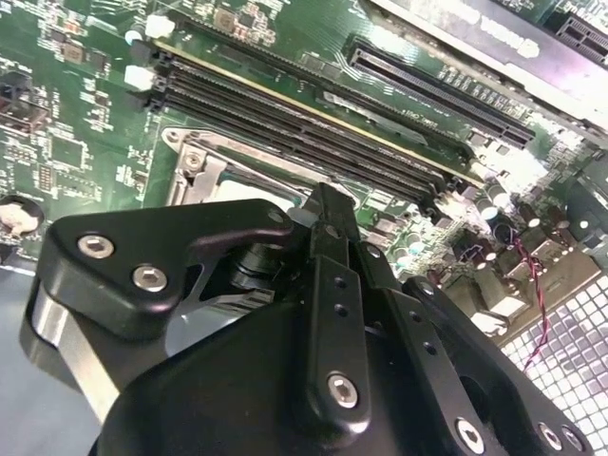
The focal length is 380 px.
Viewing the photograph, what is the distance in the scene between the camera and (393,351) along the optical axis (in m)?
0.09

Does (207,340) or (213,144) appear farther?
(213,144)

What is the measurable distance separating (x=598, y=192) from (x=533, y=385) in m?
0.13

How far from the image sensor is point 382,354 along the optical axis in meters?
0.09

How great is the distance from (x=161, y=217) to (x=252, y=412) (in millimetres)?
50

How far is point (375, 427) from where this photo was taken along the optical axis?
0.223 ft

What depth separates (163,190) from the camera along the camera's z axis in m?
0.20

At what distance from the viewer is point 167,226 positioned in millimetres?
87

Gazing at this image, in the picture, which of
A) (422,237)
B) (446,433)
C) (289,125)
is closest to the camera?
(446,433)

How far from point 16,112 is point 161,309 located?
0.479 feet

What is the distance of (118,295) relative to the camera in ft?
0.22

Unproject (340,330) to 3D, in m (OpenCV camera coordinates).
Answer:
(0.008, 0.022, 0.077)

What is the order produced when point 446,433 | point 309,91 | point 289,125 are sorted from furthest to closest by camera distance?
point 289,125 → point 309,91 → point 446,433

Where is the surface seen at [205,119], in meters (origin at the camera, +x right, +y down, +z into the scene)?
(-0.043, -0.047, 0.167)

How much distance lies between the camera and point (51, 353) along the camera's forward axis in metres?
0.08

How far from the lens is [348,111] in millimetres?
147

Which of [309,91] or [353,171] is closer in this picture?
[309,91]

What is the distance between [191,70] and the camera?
0.16 metres

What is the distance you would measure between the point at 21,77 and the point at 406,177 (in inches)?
6.98

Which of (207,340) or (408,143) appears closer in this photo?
(207,340)

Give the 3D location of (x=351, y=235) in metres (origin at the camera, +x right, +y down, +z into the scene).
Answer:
(0.017, 0.003, 0.132)

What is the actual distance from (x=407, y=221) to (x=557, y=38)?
0.430ft
